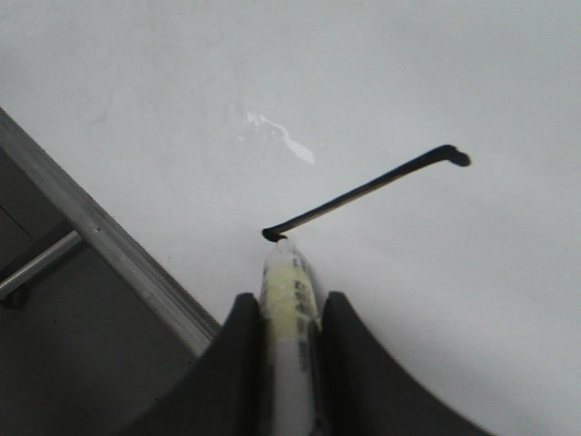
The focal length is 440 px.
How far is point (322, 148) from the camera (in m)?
0.177
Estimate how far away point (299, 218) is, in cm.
18.3
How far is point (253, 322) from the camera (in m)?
0.098
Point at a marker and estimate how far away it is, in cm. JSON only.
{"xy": [289, 301], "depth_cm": 11.0}
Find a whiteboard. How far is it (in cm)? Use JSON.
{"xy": [408, 74], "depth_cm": 15.9}
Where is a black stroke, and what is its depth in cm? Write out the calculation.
Pixel: (363, 193)
Opposite edges: (262, 232), (463, 152)
Size in pixels = √((463 − 262)² + (232 − 152)²) = 216 px
True size ≈ 8.7 cm
Distance = focal length × true size ÷ size in pixels = 440 × 8.7 ÷ 216 = 17.7 cm
